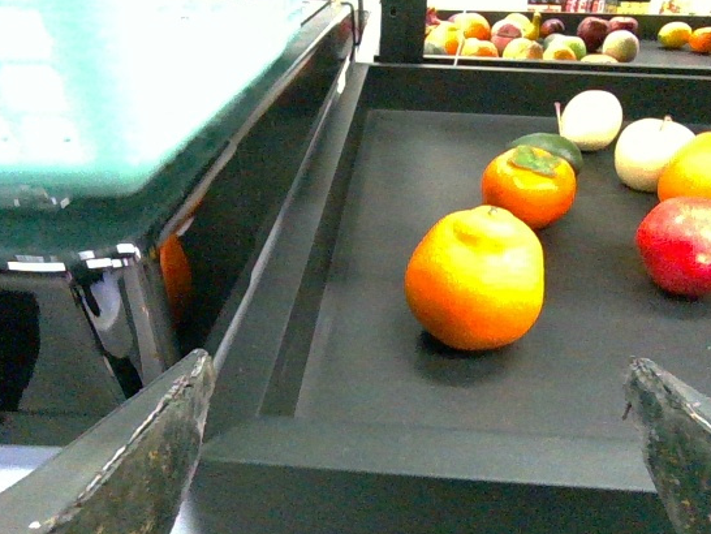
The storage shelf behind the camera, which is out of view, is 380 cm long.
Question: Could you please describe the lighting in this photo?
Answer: Bright, with an overexposed upper left

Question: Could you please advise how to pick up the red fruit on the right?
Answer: Grip it gently around its sides so that it doesn't get bruised or roll away.

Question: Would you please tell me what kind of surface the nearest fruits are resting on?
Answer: A dark, flat tray with raised edges

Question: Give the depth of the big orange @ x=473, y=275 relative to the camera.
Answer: approximately 31.1 cm

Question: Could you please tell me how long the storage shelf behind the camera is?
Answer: The storage shelf behind the camera is 380 cm long.

